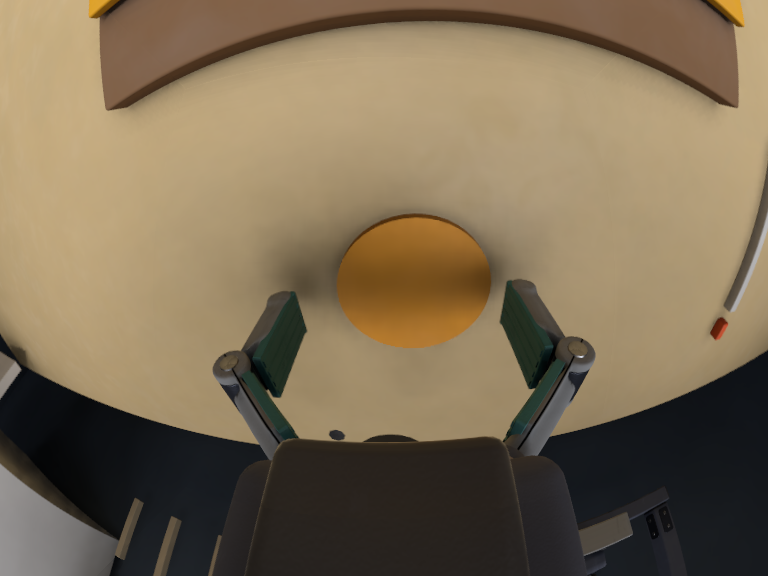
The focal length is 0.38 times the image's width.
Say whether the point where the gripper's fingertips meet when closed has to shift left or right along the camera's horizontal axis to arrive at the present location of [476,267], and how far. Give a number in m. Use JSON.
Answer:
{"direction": "right", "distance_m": 0.038}

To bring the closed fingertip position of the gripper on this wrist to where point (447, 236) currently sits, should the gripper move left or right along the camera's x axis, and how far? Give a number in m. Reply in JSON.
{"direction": "right", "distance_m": 0.021}

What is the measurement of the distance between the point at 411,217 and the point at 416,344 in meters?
0.077

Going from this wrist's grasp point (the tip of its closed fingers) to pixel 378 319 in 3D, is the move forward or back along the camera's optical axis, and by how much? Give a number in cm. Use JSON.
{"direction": "forward", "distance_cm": 2.4}

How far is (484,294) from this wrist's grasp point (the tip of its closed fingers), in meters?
0.047

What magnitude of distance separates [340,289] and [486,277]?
0.246 feet

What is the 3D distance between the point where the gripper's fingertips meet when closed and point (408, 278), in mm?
17

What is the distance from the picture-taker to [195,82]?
3.76 inches

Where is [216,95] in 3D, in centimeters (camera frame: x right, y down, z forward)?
(-7.8, -8.9, 10.1)

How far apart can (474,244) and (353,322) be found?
7.7cm

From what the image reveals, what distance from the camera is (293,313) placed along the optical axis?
0.130 meters

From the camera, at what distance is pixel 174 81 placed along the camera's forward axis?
93 millimetres

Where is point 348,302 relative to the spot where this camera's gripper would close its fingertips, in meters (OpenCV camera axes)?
(-0.027, -0.001, 0.019)

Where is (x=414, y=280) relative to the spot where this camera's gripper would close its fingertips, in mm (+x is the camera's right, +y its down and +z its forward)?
(7, -12, 10)

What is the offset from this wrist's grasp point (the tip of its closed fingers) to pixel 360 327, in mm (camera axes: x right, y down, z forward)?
(-21, 14, 28)

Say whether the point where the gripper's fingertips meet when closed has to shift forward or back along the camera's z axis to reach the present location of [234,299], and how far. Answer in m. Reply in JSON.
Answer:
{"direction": "forward", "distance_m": 0.029}

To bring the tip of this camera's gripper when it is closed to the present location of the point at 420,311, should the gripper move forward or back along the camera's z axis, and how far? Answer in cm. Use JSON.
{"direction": "forward", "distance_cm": 2.0}

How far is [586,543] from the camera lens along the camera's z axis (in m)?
0.156

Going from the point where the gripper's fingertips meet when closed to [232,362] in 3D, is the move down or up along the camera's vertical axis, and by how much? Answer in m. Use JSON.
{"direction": "down", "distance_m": 0.018}

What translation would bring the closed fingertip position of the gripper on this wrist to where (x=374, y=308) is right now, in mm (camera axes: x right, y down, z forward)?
(-13, 2, 20)
